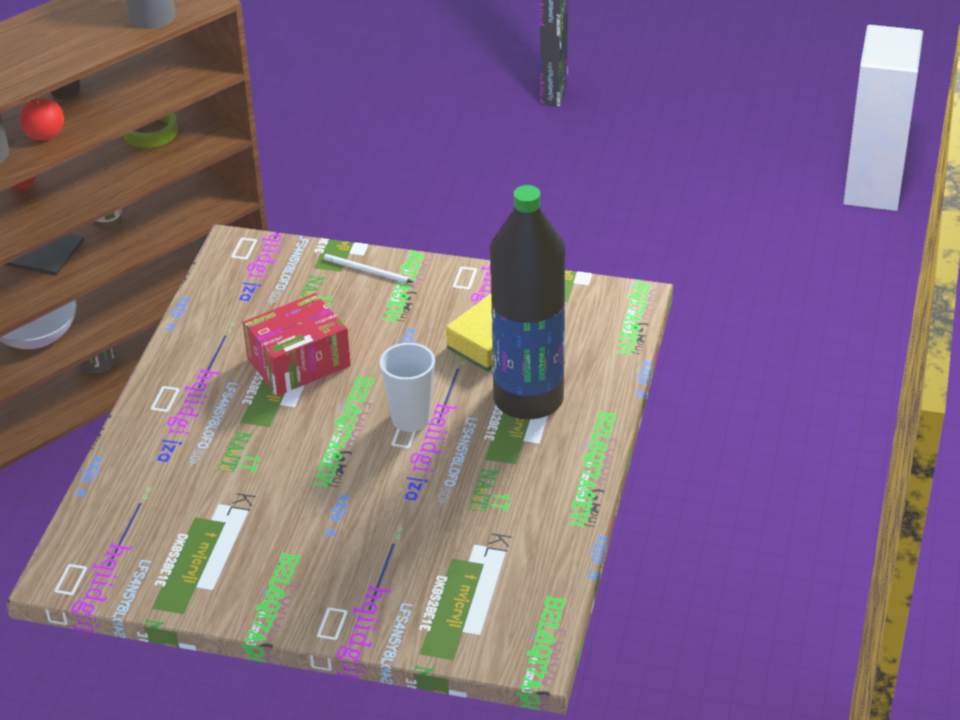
**Question:** Looking at this photo, what's the depth of point (61, 171)? Give it in feet. Answer in a sentence.
**Answer:** Point (61, 171) has a depth from the camera of 11.4 ft.

**Question:** What is the Euclidean distance between the cup at pixel (408, 384) and the pen at pixel (368, 269)? Give it in feet. Answer in a sentence.
**Answer:** The actual distance between the cup at pixel (408, 384) and the pen at pixel (368, 269) is close to 1.1 ft.

**Question:** Distance of the cup at pixel (408, 384) from the lens? Give it in feet. Answer in a sentence.
**Answer:** The cup at pixel (408, 384) lies at roughly 7.7 ft from the camera.

